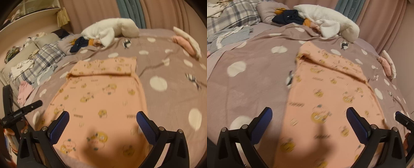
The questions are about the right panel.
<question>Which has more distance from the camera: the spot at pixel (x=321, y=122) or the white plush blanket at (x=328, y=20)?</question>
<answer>The white plush blanket at (x=328, y=20).</answer>
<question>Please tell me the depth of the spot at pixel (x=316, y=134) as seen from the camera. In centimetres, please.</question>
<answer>15.4 centimetres.</answer>
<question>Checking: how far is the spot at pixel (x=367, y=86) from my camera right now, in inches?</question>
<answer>12.5 inches.</answer>
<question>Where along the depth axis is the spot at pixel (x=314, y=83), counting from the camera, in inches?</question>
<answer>9.9 inches.</answer>
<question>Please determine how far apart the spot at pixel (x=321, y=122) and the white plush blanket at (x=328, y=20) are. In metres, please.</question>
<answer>0.629 metres.</answer>
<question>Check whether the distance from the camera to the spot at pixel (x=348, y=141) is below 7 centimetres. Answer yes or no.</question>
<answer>No.</answer>
